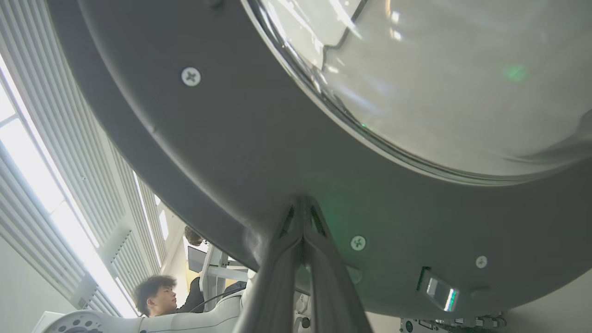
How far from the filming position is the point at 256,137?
114 mm

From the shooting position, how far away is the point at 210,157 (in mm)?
112

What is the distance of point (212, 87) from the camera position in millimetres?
108

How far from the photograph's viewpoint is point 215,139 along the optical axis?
0.365 ft
